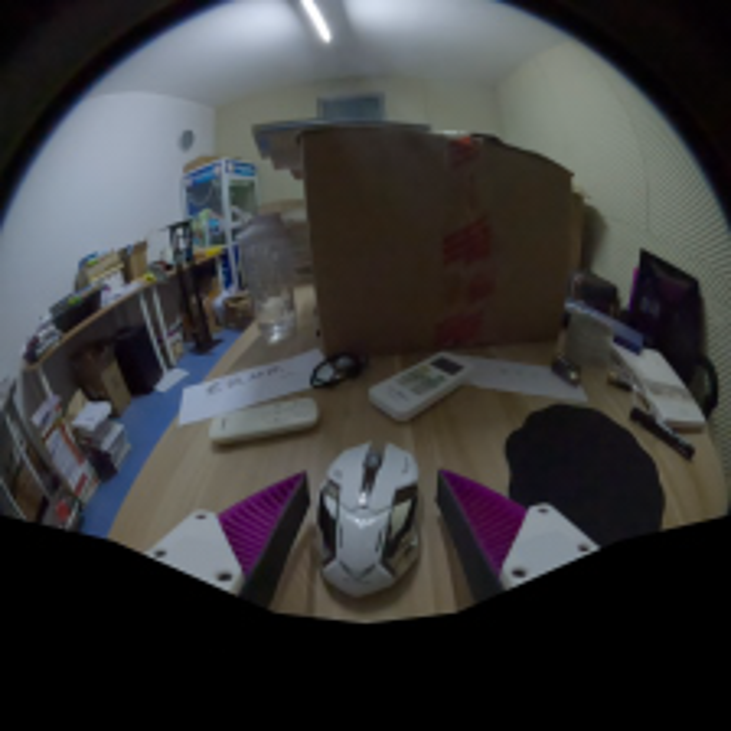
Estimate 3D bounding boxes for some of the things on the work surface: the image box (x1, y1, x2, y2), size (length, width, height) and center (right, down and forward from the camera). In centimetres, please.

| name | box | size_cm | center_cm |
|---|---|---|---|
| white computer mouse | [317, 444, 418, 597] | [10.8, 6.2, 4.2] | [0.2, 10.2, 17.0] |

